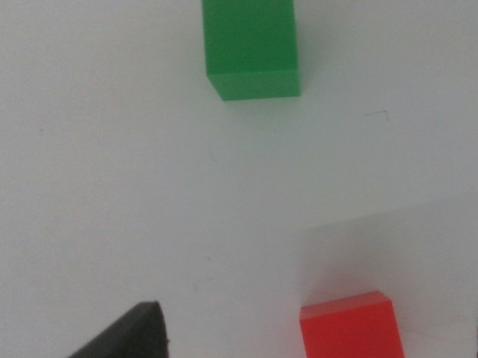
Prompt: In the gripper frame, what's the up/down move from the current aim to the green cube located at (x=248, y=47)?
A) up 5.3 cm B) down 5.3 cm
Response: A)

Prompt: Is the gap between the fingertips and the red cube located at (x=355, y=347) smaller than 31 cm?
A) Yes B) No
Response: A)

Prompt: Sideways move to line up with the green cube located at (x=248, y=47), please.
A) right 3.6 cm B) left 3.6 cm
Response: B)

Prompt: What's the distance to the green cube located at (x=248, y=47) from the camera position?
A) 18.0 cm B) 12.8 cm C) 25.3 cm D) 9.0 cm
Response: C)

